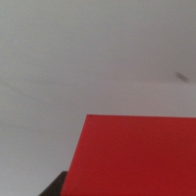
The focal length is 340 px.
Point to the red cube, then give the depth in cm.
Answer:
(156,179), 9.9 cm

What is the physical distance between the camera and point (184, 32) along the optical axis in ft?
0.58

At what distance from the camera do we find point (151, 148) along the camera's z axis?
4.61 inches

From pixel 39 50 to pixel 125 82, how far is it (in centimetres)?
4.9

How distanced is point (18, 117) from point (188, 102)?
9.7cm

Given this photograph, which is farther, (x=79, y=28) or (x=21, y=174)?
(x=21, y=174)

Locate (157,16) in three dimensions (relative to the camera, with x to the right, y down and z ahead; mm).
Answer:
(31, -43, 175)

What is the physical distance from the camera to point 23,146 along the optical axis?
0.662 feet

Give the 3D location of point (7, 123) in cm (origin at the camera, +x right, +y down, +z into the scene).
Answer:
(-5.1, 1.5, 19.8)

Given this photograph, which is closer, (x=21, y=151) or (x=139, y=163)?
(x=139, y=163)

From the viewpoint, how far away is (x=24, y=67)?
0.19m

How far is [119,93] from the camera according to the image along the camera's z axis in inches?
7.42

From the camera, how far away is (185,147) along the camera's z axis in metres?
0.12

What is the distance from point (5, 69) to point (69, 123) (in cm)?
4.5

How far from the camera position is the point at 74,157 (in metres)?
0.11

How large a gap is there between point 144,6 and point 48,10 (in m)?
0.05

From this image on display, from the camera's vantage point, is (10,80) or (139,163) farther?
(10,80)

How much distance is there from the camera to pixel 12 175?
20.8 centimetres
